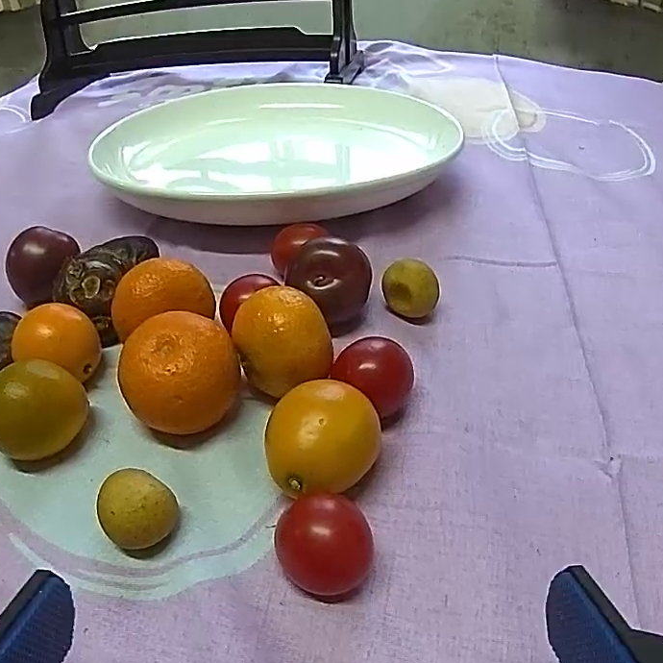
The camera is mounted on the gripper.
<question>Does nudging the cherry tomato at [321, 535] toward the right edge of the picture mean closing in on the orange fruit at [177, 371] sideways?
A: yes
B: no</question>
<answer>B</answer>
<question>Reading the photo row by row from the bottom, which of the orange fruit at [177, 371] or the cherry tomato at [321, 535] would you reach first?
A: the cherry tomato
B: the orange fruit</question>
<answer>A</answer>
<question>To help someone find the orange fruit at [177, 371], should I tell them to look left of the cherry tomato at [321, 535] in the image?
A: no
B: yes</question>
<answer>B</answer>
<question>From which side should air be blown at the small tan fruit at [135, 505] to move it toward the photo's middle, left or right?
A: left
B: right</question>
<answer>A</answer>
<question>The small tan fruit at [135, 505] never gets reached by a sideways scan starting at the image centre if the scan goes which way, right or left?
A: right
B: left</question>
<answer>A</answer>
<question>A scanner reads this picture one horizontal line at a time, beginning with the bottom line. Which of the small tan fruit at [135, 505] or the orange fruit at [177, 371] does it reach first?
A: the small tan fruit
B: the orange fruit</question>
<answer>A</answer>
